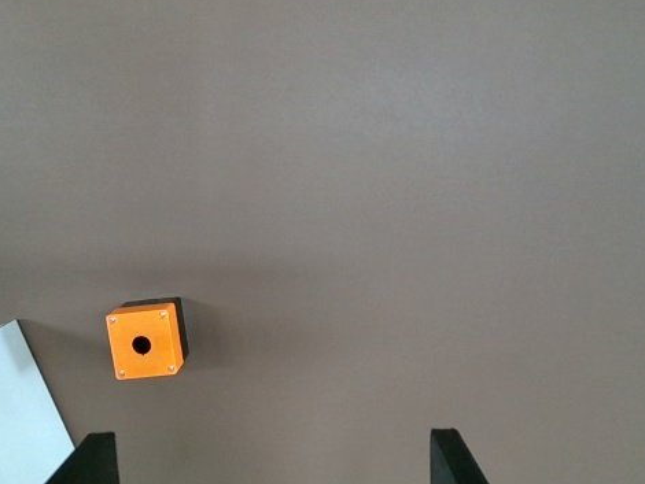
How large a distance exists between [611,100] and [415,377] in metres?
0.40

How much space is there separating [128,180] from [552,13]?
0.53m

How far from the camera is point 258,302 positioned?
65.4 centimetres

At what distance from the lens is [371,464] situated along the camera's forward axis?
686 mm

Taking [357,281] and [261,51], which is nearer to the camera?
[261,51]

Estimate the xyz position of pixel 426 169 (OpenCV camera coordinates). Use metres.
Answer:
(0.122, -0.086, 0.632)

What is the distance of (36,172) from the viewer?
2.064ft

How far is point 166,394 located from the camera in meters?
0.67

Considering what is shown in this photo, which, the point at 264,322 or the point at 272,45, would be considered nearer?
the point at 272,45

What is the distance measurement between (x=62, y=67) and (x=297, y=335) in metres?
0.42

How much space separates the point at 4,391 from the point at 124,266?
0.621 feet

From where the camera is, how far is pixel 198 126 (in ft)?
2.04

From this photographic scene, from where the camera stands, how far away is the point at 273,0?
603 mm

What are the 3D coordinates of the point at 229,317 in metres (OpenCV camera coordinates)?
(-0.115, 0.094, 0.656)

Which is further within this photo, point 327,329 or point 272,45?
point 327,329

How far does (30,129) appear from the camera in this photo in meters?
0.62

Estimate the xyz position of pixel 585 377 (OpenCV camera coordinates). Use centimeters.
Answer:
(33.0, 17.1, 67.1)

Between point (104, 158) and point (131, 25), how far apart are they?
0.514 ft

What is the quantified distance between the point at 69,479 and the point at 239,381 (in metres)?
0.56

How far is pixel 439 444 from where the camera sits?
14.0 cm

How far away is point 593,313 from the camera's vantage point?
65.9 cm
